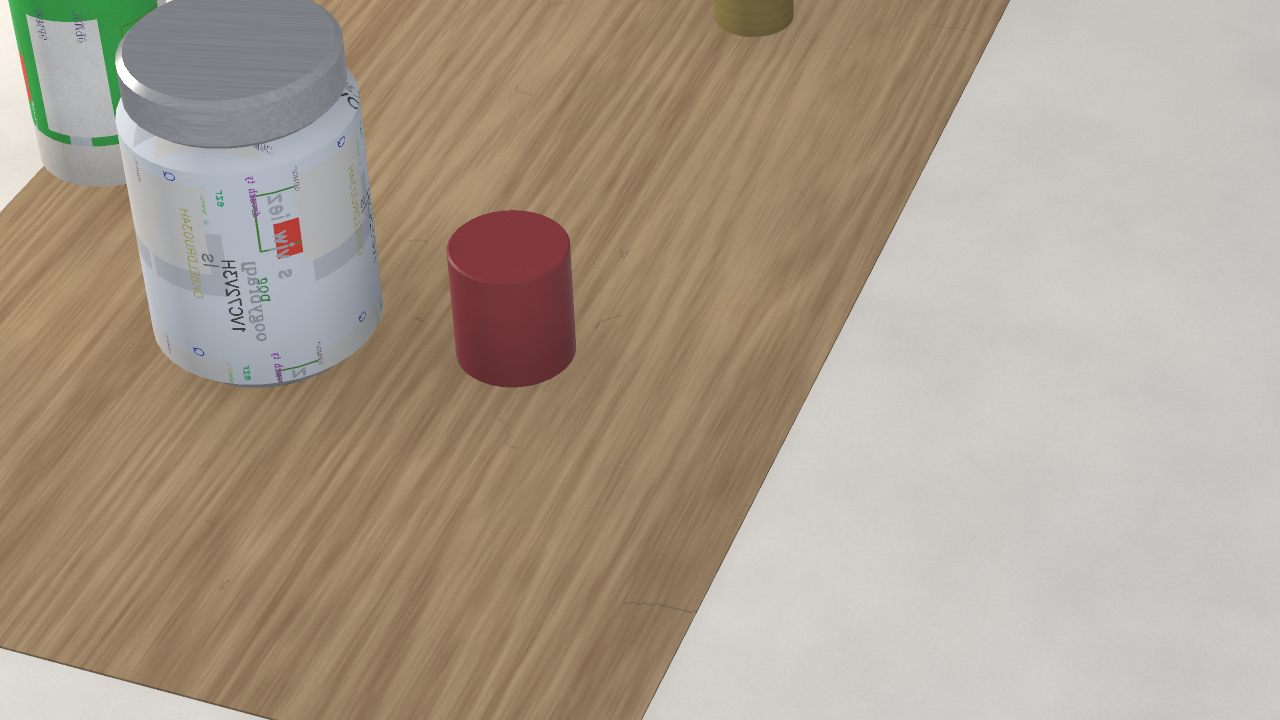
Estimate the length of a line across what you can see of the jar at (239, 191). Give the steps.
Physical span ~ 6.4 cm
Edges: (130, 203), (368, 177)
Span in the image = sqrt((368 - 130)**2 + (203 - 177)**2) = 239 px
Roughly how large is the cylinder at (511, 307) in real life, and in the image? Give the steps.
Physical span ~ 4.9 cm
Edges: (506, 210), (516, 386)
Span in the image = sqrt((516 - 506)**2 + (386 - 210)**2) = 176 px
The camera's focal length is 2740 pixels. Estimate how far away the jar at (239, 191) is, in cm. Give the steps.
Distance from the camera = focal length * physical span / span in the image = 2740 * 6.4 / 239 = 73.4 cm
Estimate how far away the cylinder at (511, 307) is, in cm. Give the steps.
Distance from the camera = focal length * physical span / span in the image = 2740 * 4.9 / 176 = 76.3 cm
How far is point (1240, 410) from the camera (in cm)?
74.8
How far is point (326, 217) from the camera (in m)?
0.736
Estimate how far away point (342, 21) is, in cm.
91.7
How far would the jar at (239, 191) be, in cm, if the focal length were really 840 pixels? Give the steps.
Distance from the camera = focal length * physical span / span in the image = 840 * 6.4 / 239 = 22.5 cm
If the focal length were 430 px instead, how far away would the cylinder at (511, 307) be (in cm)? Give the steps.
Distance from the camera = focal length * physical span / span in the image = 430 * 4.9 / 176 = 12.0 cm
